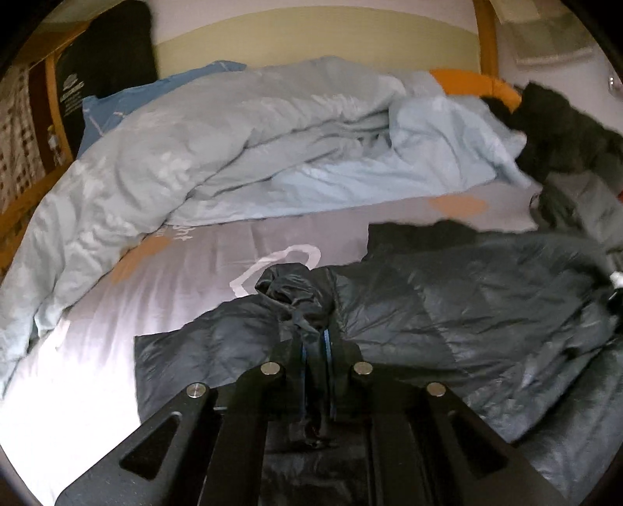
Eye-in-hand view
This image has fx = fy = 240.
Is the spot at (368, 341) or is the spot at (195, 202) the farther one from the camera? The spot at (195, 202).
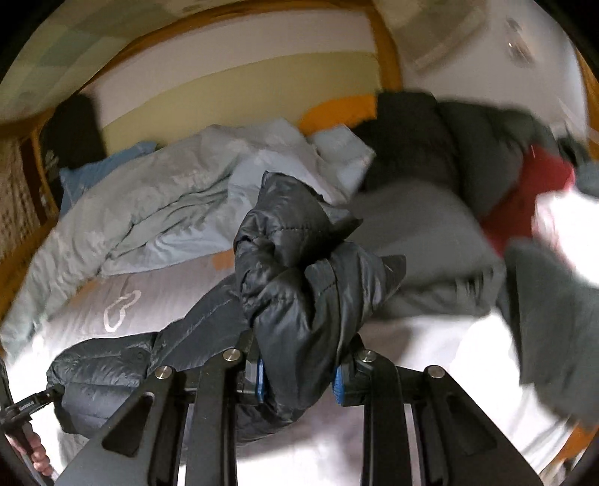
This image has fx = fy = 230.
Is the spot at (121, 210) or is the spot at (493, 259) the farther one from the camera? The spot at (121, 210).
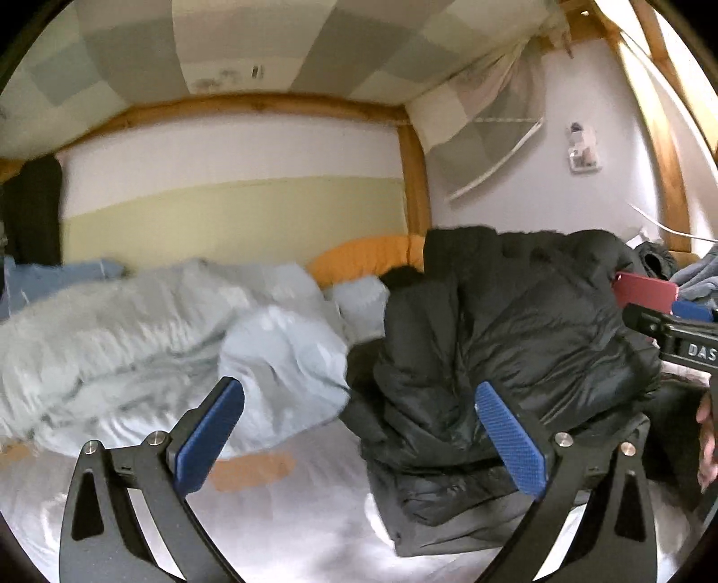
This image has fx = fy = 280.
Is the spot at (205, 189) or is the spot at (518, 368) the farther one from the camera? The spot at (205, 189).
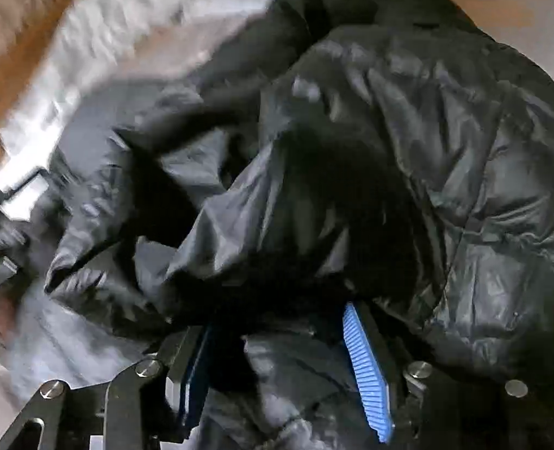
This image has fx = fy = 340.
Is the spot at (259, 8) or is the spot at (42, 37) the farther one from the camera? The spot at (42, 37).
